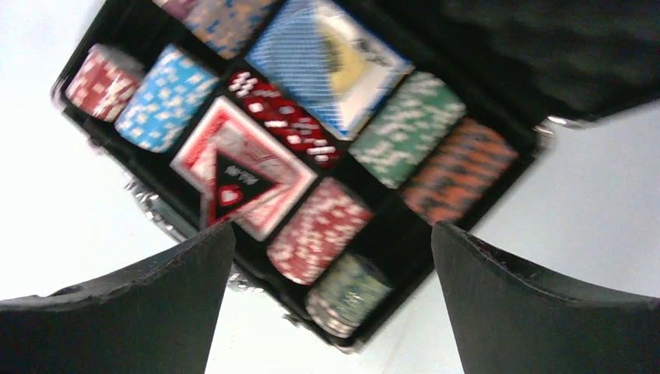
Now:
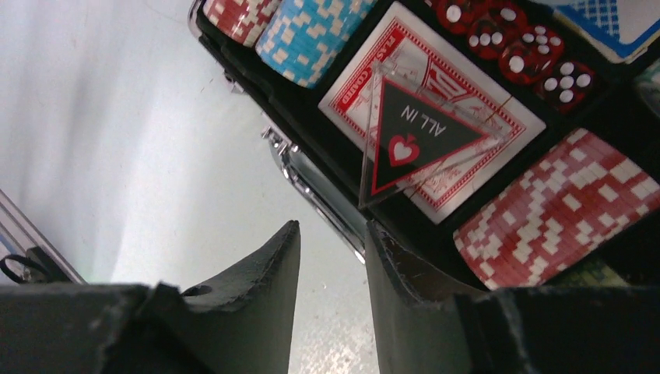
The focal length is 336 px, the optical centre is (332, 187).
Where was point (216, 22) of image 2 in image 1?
[79, 105]
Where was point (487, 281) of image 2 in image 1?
[285, 272]
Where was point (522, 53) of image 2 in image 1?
[297, 133]
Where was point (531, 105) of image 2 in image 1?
[305, 163]
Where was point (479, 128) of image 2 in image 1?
[277, 177]
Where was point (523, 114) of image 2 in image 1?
[302, 168]
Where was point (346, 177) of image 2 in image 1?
[192, 214]
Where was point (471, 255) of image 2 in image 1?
[274, 258]
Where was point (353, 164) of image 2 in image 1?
[198, 204]
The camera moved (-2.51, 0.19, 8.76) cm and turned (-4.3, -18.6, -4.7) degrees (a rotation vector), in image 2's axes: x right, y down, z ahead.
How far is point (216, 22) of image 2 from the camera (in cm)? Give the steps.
Match in image 1: (79, 105)
Lens distortion: small
Corrected for the turn = (79, 105) rotated by (4.3, 18.6, 4.7) degrees = (224, 79)
Parallax in y = 79 - 22 = 57 px
Pixels from centre = 79 - 187 = -108 px
Depth = (focal length * move down - pixels from centre * move ahead) / parallax = (336 * 0.19 - (-108) * 8.76) / 57 = (63.84 - (-946.08)) / 57 = 1009.92 / 57 = 17.7 cm
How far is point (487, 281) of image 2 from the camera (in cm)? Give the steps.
Match in image 1: (285, 272)
Lens distortion: small
Corrected for the turn = (285, 272) rotated by (4.3, 18.6, 4.7) degrees = (389, 246)
Parallax in x = 389 - 487 = -98 px
Pixels from centre = 389 - 332 = 57 px
Depth = (focal length * move right - pixels from centre * move ahead) / parallax = (336 * (-2.51) - 57 * 8.76) / (-98) = (-843.36 - 499.32) / (-98) = -1342.68 / (-98) = 13.7 cm
